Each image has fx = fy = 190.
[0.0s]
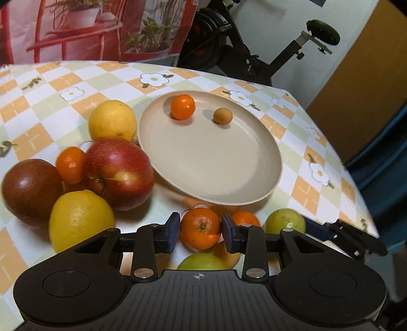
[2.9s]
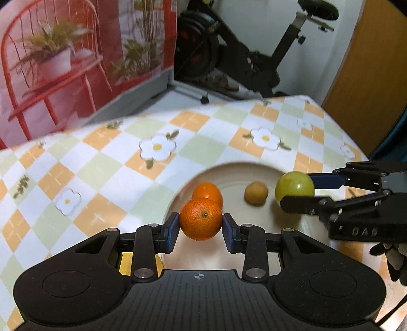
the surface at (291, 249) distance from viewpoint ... 7.4 cm.
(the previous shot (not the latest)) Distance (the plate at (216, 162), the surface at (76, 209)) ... 17.3 cm.
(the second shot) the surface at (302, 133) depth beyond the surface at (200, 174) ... 11.0 cm.
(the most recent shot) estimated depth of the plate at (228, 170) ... 23.7 cm.
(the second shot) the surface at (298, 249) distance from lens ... 7.2 cm.
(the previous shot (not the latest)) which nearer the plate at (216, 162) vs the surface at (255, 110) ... The plate at (216, 162).
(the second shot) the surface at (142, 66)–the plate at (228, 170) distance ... 89.5 cm.
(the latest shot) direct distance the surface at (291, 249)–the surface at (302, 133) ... 32.6 cm.
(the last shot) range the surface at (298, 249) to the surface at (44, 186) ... 32.2 cm.
